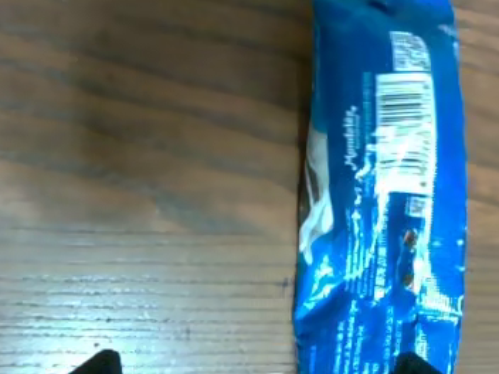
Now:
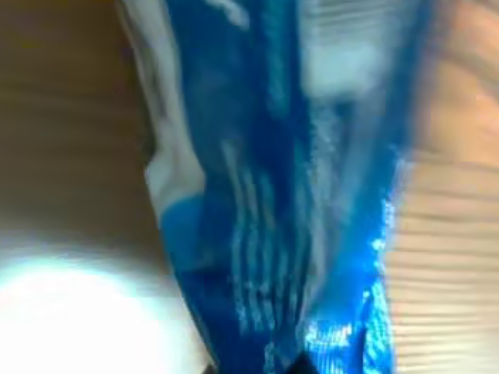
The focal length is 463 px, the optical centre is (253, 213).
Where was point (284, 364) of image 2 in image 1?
on the gripper
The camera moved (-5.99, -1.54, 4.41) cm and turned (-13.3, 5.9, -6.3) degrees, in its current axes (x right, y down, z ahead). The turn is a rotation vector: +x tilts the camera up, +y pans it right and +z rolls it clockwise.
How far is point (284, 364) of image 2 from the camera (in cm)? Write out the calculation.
Match in image 1: it moves with the camera, so can't triangulate
Depth ~ 7.8 cm
